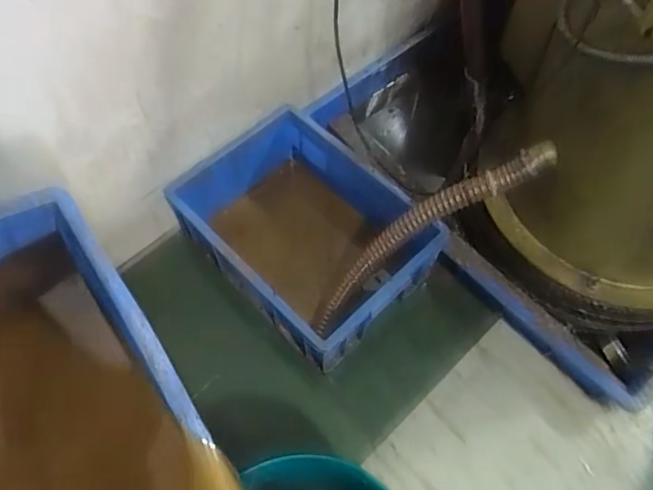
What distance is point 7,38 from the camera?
0.77 m

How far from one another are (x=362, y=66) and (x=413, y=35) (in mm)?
146

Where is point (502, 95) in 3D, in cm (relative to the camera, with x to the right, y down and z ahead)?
(38.4, -32.8, 118.9)

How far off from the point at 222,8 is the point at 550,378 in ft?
3.06

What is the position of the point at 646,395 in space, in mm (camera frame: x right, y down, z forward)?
(590, 278, 1001)

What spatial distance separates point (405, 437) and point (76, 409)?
0.68m

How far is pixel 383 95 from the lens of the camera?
57.36 inches

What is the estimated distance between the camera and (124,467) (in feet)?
1.79

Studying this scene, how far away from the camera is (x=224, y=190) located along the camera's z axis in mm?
1206

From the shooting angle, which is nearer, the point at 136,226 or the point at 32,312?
the point at 32,312

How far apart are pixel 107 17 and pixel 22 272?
0.45 meters

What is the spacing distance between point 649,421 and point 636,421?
23 mm

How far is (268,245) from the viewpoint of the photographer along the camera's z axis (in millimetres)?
1227

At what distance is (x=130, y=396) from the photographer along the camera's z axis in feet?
1.84

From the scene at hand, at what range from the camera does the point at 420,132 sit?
192.5 centimetres

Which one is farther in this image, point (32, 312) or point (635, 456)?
point (635, 456)

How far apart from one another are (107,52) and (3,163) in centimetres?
24.5

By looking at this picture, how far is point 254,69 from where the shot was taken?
3.550ft

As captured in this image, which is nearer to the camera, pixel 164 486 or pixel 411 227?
pixel 164 486

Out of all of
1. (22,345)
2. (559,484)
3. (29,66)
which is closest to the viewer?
(22,345)

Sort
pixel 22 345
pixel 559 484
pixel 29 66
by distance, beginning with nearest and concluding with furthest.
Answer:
pixel 22 345 < pixel 29 66 < pixel 559 484

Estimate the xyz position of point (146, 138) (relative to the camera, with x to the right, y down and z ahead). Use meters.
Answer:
(-0.339, -0.201, 1.022)

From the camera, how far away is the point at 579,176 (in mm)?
918
